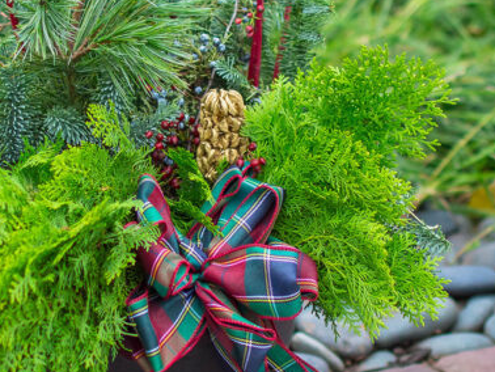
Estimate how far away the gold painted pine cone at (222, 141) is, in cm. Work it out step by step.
Edge pixels: (218, 88), (213, 182)
True span ≈ 15.1 cm
Span in the image = √((218 - 213)² + (182 - 88)²) = 94 px
Focal length ≈ 1170 px
Depth = focal length × true span / span in the image = 1170 × 15.1 / 94 = 187.9 cm
